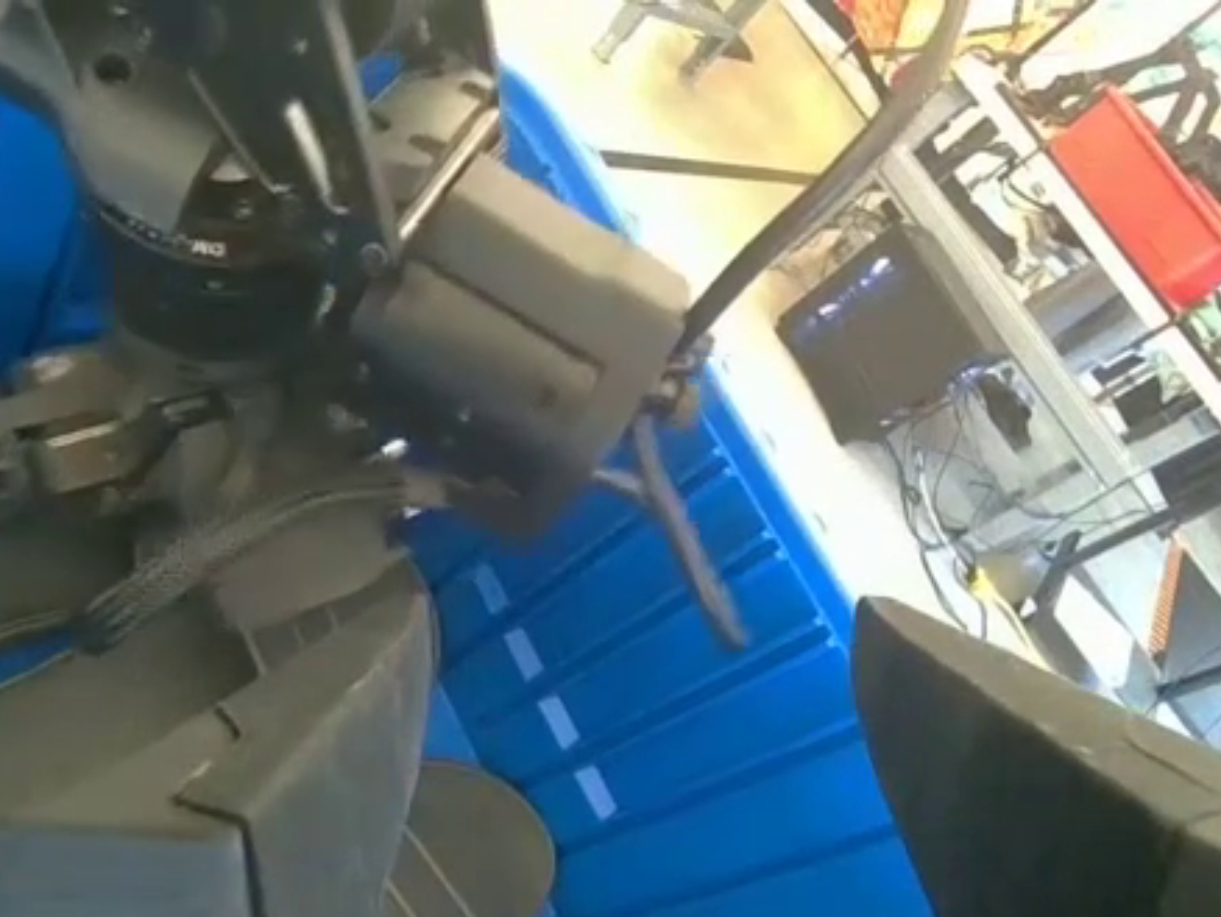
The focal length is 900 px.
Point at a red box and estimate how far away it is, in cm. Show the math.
Pixel: (1188, 252)
Edge pixels: (1085, 114), (1217, 287)
Apparent size = √((1217 - 1085)² + (287 - 114)²) = 218 px
True size ≈ 57.6 cm
Distance from the camera = focal length × true size / apparent size = 900 × 57.6 / 218 = 237.8 cm
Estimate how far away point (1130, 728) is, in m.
0.069
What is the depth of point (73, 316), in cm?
30.6
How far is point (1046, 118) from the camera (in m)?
2.591
